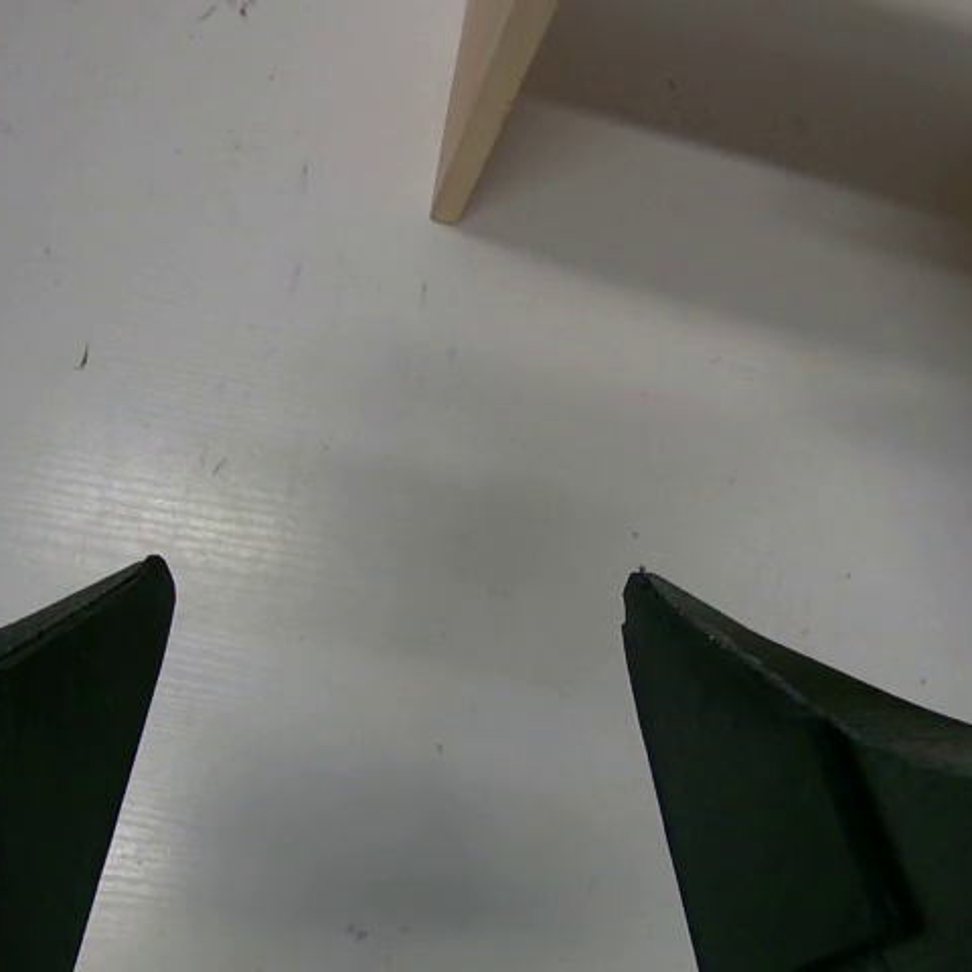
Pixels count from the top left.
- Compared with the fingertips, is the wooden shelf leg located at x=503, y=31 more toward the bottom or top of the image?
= Top
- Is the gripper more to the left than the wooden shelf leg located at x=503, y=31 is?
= Yes
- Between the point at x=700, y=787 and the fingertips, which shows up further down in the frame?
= The point at x=700, y=787
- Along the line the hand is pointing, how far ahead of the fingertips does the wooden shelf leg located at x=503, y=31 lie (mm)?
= 229
